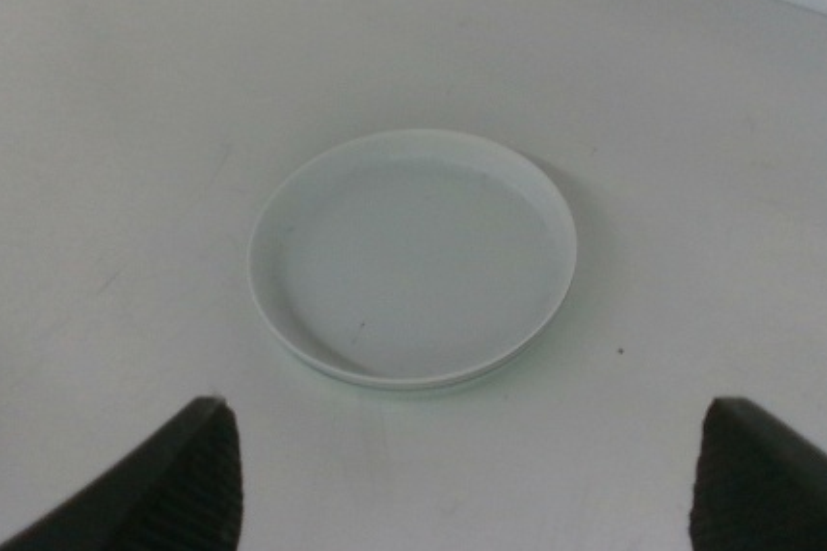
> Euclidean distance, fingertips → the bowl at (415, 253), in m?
approx 0.402 m
